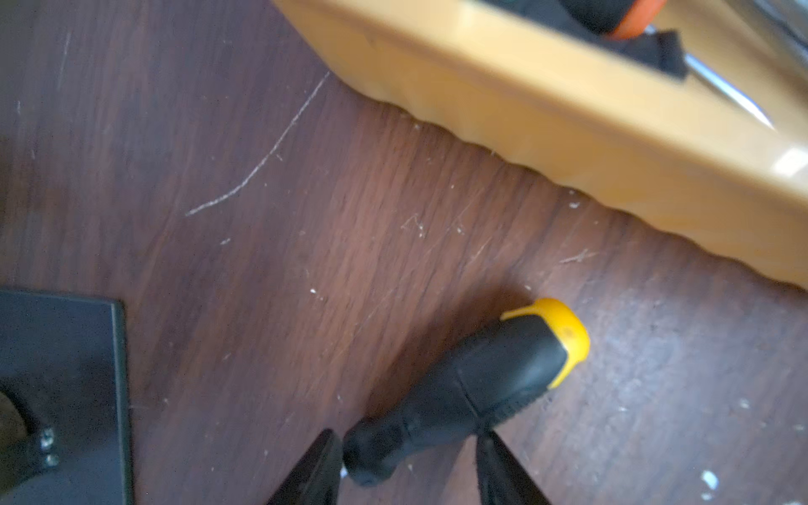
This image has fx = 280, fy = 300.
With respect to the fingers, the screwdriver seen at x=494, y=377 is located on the right.
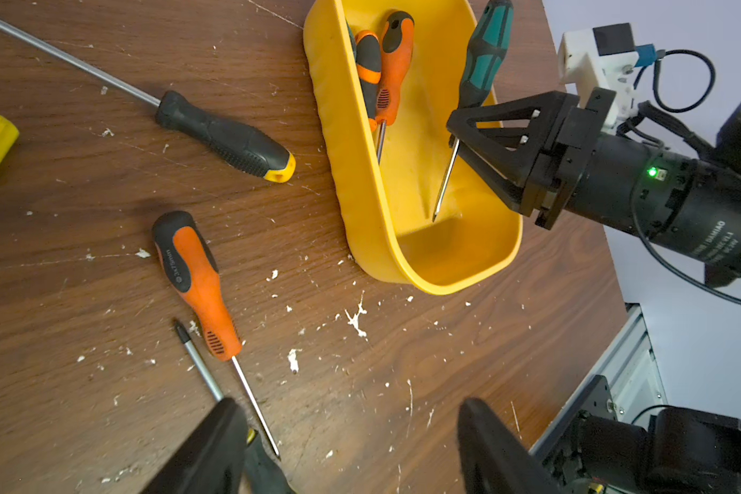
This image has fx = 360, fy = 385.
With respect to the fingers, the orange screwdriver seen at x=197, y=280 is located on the left.
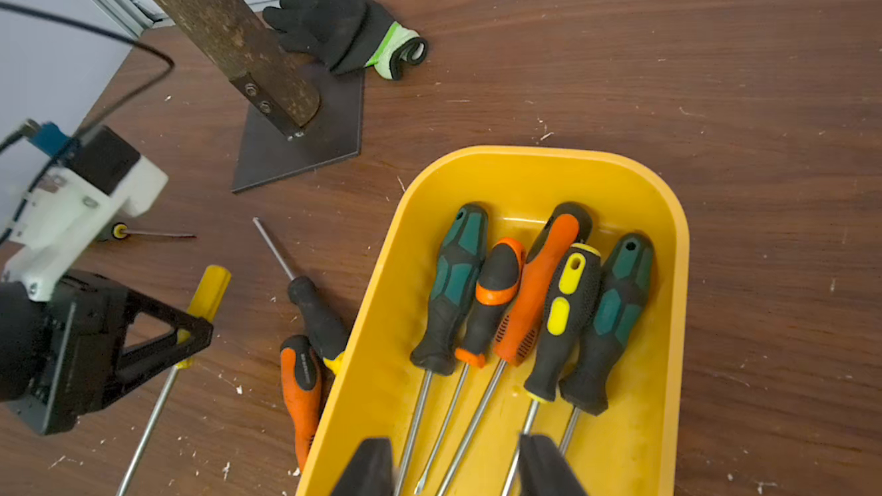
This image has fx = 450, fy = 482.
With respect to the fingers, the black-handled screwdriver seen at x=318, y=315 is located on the left.
